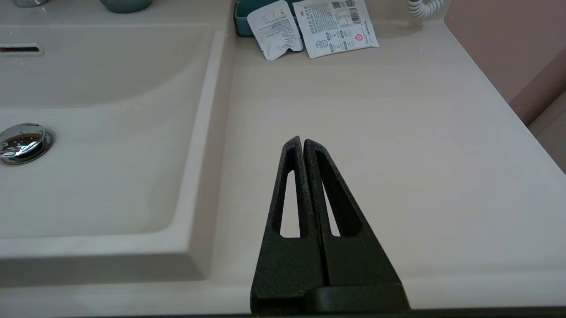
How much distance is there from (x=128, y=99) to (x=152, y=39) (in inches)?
4.08

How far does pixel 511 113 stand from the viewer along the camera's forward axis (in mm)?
352

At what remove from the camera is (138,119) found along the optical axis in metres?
0.418

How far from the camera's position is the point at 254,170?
1.004 feet

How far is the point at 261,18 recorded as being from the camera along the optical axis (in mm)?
428

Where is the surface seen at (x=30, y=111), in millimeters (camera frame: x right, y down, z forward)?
(-400, -79, 443)

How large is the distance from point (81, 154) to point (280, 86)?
29.1 centimetres

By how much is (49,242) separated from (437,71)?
48.2cm

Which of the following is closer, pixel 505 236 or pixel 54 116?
pixel 505 236

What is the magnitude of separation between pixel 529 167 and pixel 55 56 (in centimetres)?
62.6

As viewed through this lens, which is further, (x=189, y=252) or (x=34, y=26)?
(x=34, y=26)

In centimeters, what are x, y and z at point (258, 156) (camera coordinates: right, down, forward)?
(-2.7, -0.5, 31.8)

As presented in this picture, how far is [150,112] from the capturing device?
1.377 feet

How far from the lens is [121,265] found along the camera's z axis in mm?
216

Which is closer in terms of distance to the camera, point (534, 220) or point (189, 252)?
point (189, 252)

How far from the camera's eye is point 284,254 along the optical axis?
75 millimetres

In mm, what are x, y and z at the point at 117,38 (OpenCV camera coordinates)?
(-232, -173, 393)

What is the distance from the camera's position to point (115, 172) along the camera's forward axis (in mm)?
362

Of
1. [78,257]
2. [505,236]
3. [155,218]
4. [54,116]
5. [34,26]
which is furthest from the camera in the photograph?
[54,116]

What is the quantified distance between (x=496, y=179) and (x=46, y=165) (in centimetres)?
55.3

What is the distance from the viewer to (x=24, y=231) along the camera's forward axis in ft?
1.045

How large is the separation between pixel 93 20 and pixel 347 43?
36.6 centimetres

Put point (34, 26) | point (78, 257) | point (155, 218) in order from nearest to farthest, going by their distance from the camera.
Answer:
1. point (78, 257)
2. point (155, 218)
3. point (34, 26)
